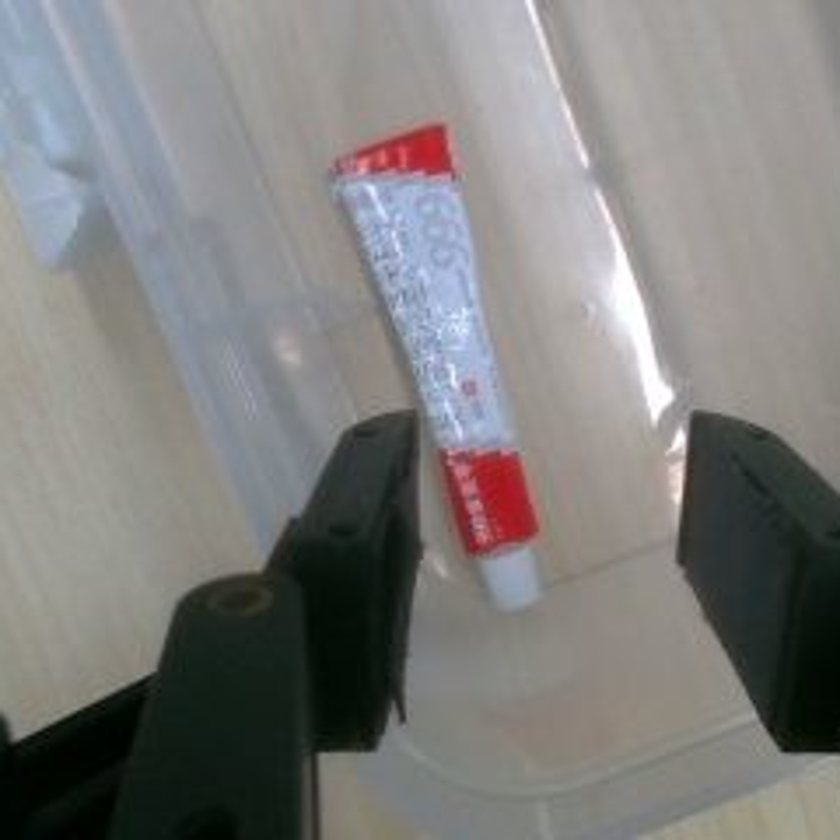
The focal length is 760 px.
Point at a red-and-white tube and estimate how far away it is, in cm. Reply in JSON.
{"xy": [442, 351], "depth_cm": 19.3}
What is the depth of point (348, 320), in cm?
20.9
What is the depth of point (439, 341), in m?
0.193
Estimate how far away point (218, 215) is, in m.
0.204
